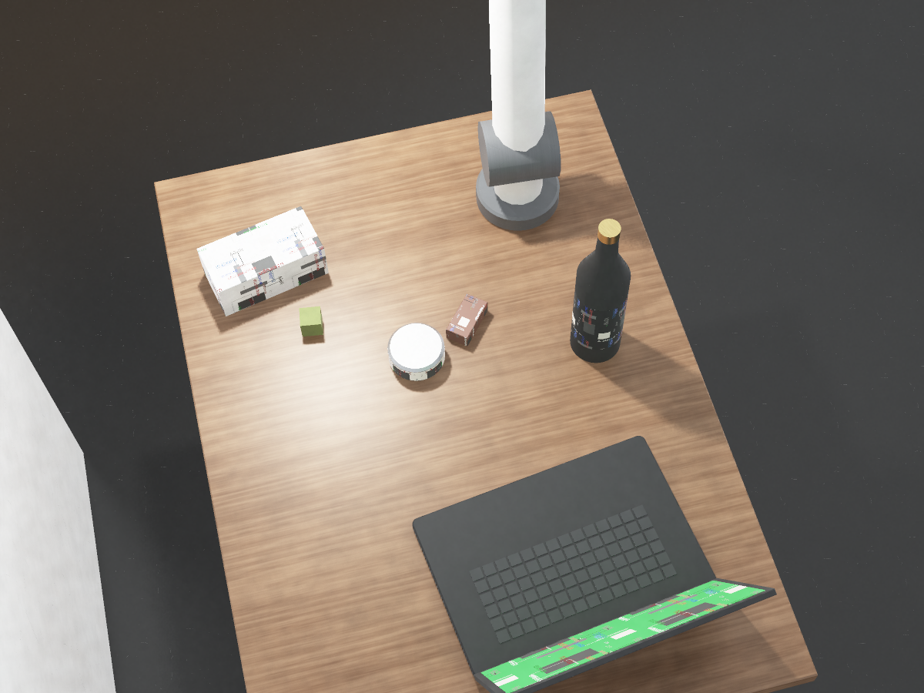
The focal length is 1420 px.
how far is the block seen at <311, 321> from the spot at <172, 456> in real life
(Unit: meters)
1.01 meters
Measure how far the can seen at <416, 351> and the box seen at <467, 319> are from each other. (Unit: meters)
0.10 meters
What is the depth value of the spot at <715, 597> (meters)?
1.81 meters
